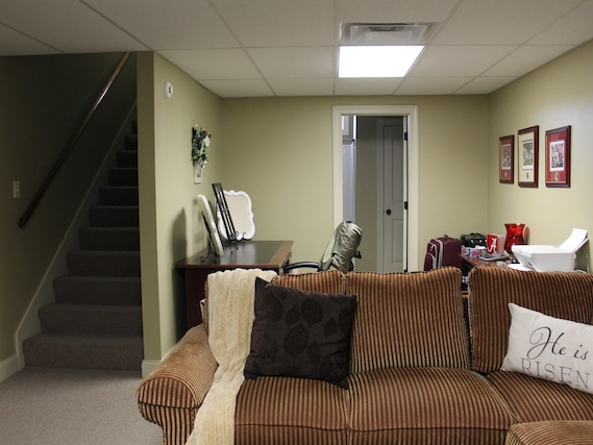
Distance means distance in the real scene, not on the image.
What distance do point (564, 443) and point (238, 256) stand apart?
284 cm

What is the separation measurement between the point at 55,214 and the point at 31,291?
688 mm

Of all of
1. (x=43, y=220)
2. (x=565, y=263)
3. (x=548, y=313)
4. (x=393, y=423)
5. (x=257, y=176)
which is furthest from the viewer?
(x=257, y=176)

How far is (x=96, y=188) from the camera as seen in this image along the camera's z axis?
5112 mm

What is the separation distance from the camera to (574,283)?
2518 mm

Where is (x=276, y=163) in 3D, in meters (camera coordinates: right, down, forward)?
(-0.21, -0.63, 5.55)

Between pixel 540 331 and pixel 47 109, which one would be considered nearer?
pixel 540 331

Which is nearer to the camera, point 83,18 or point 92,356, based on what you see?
point 83,18

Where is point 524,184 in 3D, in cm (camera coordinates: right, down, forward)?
(195, -32, 445)

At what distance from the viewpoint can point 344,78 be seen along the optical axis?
14.7ft

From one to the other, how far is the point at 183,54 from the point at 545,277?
2.66 metres

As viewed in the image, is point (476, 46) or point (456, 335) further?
point (476, 46)

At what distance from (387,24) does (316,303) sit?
1656mm

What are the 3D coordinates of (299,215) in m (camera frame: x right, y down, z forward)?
(0.03, -0.08, 5.59)

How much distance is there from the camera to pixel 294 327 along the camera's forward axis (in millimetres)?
2393

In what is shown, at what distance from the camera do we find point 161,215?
12.0 feet

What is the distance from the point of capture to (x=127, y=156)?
5511mm

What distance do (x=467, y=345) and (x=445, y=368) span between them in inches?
6.7

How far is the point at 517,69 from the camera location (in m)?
4.15

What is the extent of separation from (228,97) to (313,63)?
180 cm

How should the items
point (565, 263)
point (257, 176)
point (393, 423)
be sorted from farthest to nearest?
point (257, 176), point (565, 263), point (393, 423)

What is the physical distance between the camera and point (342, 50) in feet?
11.6

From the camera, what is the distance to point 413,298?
257 centimetres
